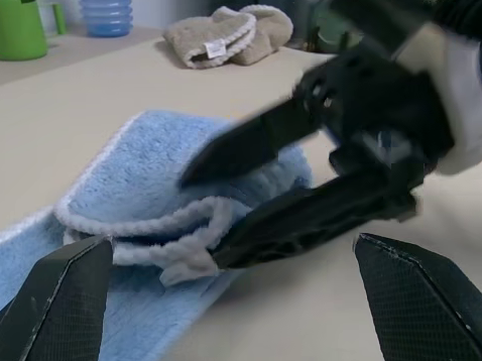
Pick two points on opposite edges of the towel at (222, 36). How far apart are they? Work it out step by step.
True span ~ 18.5 cm
Opposite edges: (168, 41), (292, 31)
Span in the image = sqrt((292 - 168)**2 + (41 - 31)**2) = 124 px
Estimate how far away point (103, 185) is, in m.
0.218
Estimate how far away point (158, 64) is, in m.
0.545
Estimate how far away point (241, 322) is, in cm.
17.3
